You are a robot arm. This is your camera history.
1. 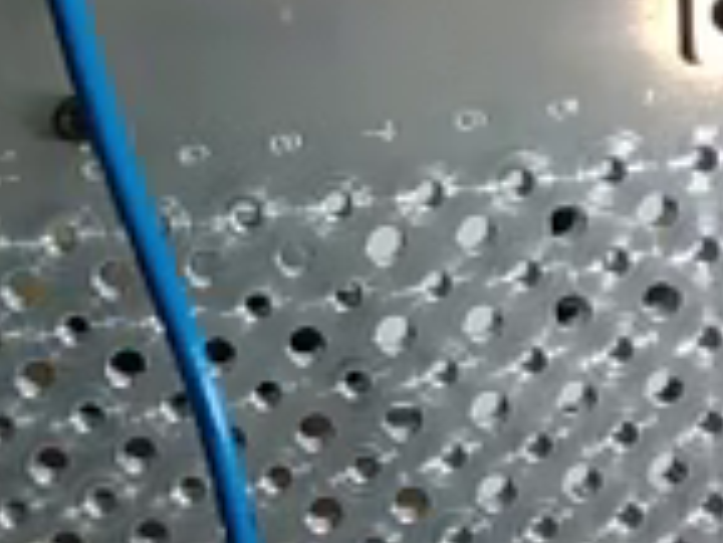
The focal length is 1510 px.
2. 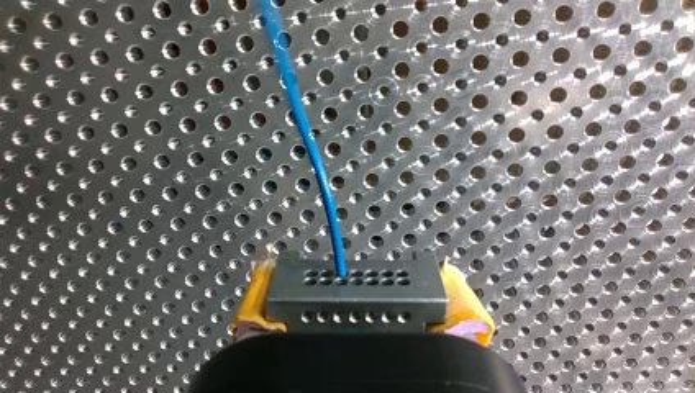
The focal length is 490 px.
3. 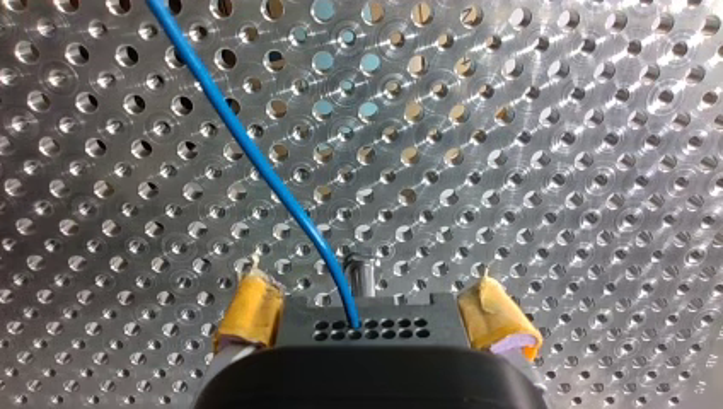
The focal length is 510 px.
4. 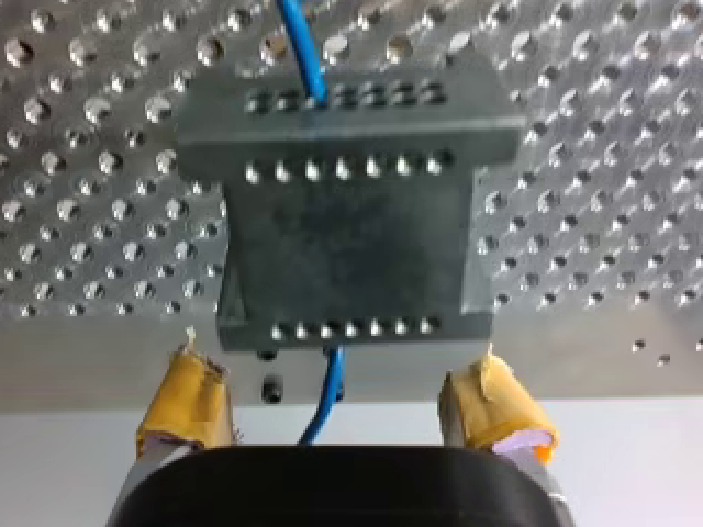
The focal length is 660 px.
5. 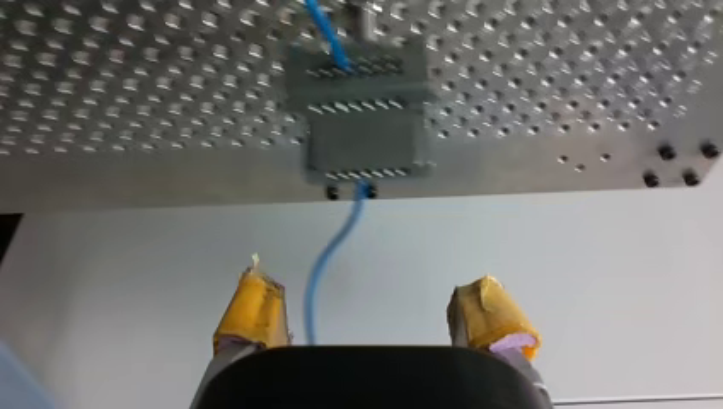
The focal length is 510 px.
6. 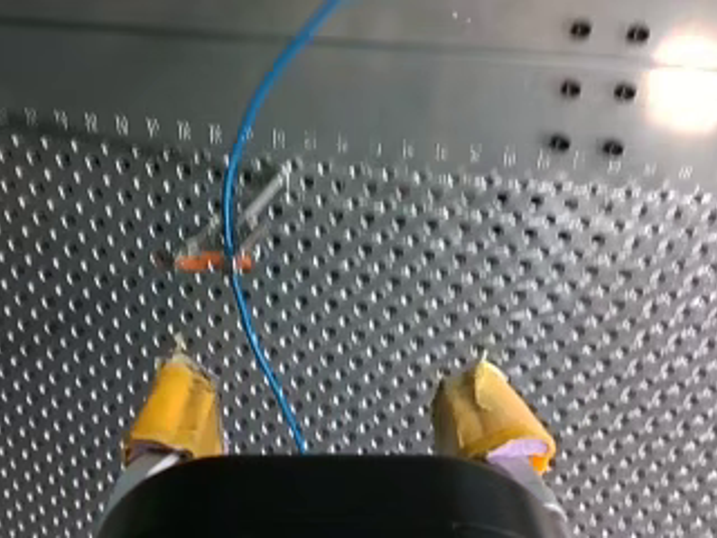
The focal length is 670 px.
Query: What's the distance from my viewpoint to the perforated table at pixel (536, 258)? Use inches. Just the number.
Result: 16.9
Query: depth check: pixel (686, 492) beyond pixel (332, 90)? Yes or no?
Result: Yes.
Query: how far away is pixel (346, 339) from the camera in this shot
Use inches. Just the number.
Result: 18.0
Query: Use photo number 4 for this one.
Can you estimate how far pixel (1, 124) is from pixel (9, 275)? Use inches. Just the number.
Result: 2.7
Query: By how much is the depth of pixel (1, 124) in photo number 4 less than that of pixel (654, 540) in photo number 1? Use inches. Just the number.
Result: 5.1
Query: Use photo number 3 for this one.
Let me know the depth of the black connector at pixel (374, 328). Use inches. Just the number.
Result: 4.3
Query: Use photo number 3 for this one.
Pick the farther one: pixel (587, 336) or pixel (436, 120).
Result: pixel (587, 336)
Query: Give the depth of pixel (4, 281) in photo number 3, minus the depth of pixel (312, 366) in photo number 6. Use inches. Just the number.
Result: -8.3
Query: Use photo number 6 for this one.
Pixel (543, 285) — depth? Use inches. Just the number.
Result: 17.1
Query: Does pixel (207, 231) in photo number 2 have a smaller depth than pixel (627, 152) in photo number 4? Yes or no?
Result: No.
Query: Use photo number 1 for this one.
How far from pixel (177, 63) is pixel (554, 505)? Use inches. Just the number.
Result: 5.2
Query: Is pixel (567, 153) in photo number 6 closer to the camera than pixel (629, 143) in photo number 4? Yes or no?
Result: No.
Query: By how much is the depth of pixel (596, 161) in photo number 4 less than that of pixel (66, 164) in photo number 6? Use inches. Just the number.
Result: 7.4
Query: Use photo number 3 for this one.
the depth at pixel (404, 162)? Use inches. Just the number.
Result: 9.4
